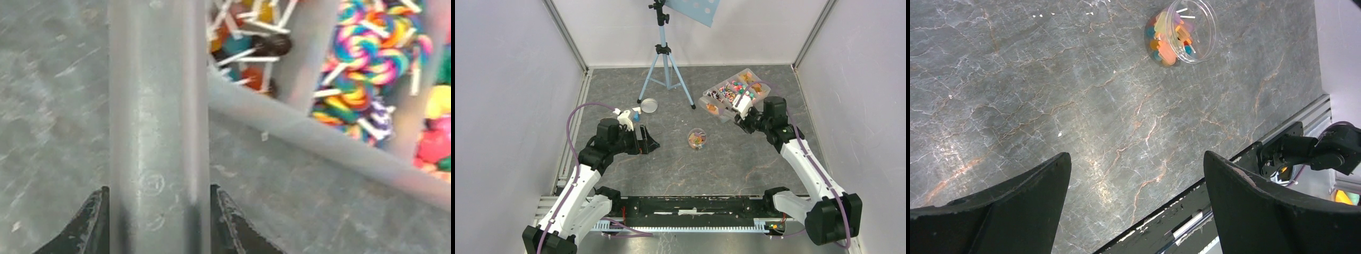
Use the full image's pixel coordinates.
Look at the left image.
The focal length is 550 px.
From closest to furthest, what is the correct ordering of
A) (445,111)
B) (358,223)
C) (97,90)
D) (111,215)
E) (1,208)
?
(111,215), (1,208), (97,90), (445,111), (358,223)

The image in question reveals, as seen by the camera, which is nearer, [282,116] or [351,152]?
[282,116]

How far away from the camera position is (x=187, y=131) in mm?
133

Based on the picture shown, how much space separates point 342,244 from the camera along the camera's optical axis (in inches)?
14.09

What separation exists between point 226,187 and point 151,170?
8.07 inches

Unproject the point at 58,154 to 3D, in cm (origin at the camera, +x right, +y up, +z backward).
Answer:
(-9.3, -1.5, -29.6)

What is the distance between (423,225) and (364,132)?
9.6 centimetres

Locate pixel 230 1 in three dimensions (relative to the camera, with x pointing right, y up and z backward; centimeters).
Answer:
(0.2, 7.4, -32.7)

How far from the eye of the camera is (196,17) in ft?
0.46

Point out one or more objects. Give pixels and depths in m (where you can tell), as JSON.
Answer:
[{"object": "frosted clear plastic scoop", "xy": [157, 126]}, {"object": "tiny multicoloured candies", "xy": [381, 58], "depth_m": 0.339}]

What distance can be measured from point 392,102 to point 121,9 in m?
0.24

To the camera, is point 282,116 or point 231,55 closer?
point 282,116

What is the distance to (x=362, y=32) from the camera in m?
0.33

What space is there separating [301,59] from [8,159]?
0.577 ft

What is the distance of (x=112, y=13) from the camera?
0.14 metres

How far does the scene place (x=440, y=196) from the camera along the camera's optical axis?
35.5cm

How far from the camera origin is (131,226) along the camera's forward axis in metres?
0.13

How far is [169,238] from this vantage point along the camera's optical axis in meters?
0.13
